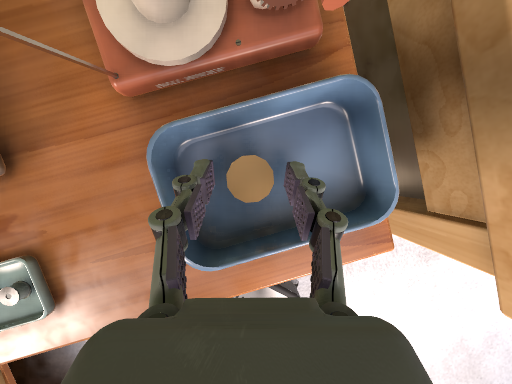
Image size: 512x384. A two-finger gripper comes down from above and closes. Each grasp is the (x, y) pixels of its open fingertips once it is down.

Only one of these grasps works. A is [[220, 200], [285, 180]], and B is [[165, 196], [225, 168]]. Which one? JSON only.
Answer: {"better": "A", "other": "finger_hits_object"}

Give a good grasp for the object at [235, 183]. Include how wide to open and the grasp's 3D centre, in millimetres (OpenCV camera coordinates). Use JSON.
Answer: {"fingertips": [[219, 191], [279, 164]], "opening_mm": 51, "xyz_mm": [-5, -11, 148]}

